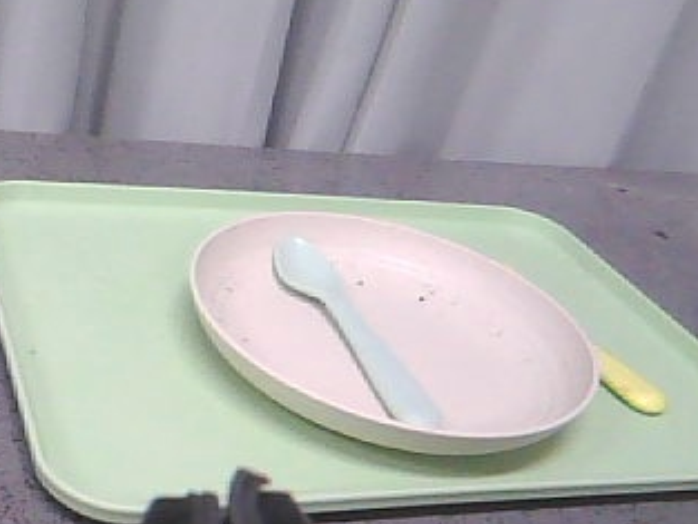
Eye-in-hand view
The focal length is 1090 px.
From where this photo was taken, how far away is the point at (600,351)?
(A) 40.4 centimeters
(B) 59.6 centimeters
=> (B) 59.6 centimeters
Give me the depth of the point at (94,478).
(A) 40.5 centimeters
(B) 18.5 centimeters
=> (A) 40.5 centimeters
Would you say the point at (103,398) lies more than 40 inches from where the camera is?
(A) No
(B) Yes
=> (A) No
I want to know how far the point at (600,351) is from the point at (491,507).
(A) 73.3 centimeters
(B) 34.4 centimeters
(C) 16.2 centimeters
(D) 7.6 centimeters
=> (C) 16.2 centimeters
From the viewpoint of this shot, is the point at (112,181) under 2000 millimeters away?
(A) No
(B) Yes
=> (B) Yes
